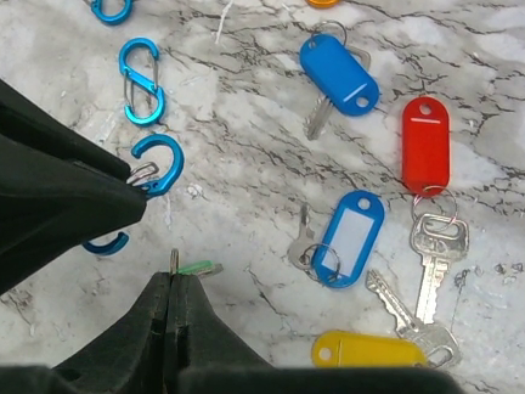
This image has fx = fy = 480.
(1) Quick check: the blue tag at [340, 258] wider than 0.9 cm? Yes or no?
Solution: yes
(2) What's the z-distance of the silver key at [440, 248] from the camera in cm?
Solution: 21.7
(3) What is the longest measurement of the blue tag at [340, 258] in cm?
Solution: 4.9
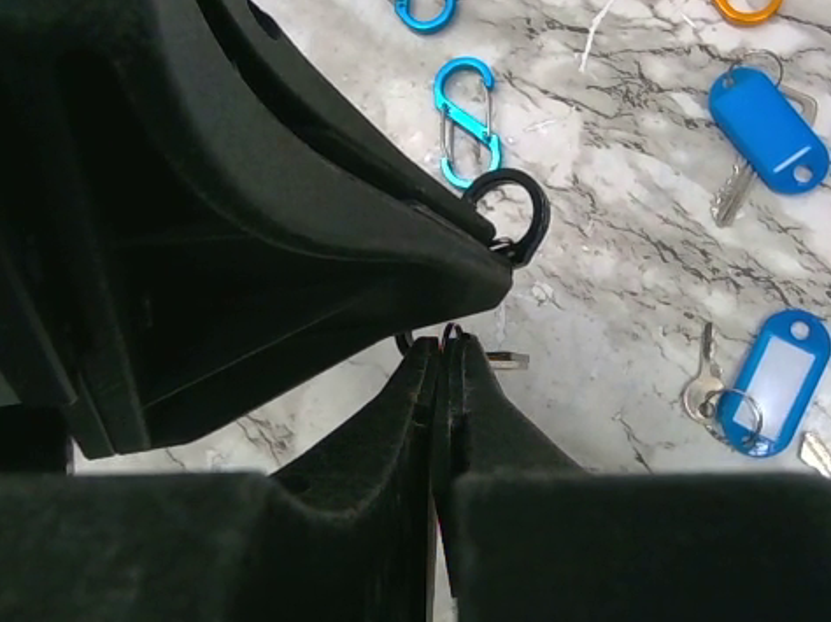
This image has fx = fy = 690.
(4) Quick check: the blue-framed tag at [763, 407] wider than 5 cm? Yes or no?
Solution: no
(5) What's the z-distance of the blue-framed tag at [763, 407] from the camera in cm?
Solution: 21.3
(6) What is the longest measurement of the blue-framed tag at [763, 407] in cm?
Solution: 4.8
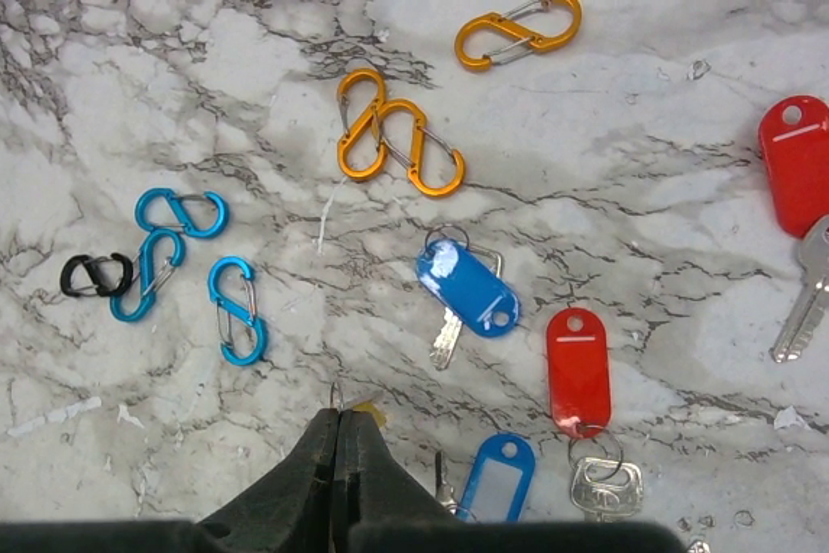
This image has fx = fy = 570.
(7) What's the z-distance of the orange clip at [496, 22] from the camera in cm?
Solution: 23.6
